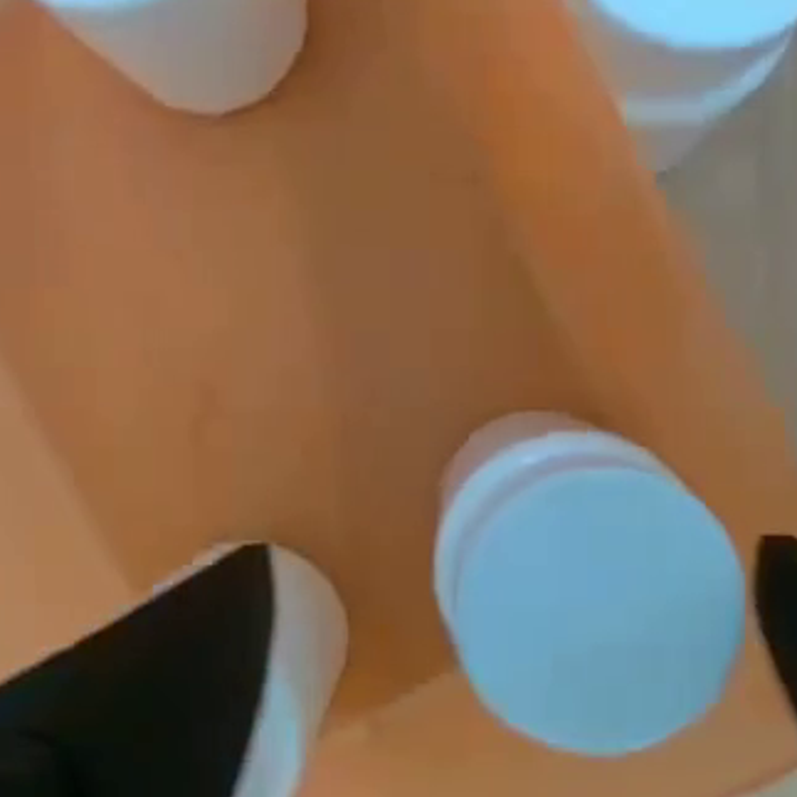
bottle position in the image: (702, 23)
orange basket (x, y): (257, 344)
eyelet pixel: no eyelet in this image
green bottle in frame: no
